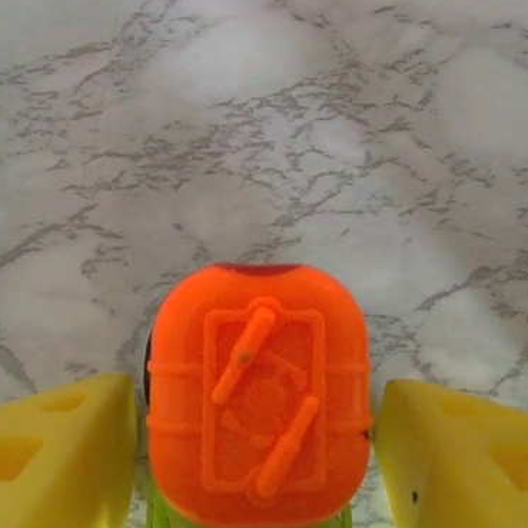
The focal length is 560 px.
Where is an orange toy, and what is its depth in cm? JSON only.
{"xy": [256, 385], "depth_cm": 6.9}
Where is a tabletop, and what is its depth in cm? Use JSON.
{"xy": [261, 149], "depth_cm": 10.0}
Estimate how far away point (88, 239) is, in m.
0.099
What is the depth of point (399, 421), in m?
0.086
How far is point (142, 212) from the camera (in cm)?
9.9
